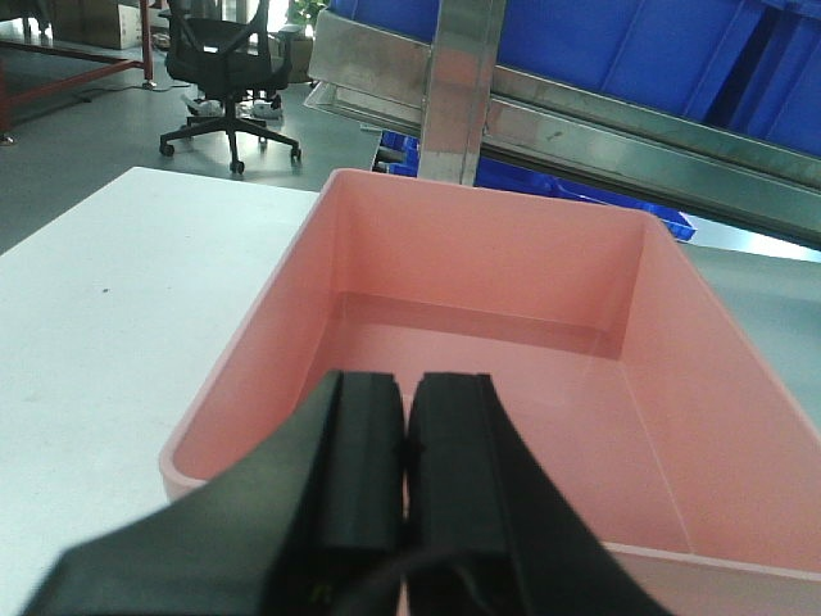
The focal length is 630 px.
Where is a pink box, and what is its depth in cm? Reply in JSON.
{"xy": [513, 295], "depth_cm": 49.8}
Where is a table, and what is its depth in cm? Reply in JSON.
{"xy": [116, 295], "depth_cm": 47.8}
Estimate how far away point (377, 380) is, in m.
0.109
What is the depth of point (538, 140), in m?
0.710
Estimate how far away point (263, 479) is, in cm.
7.8
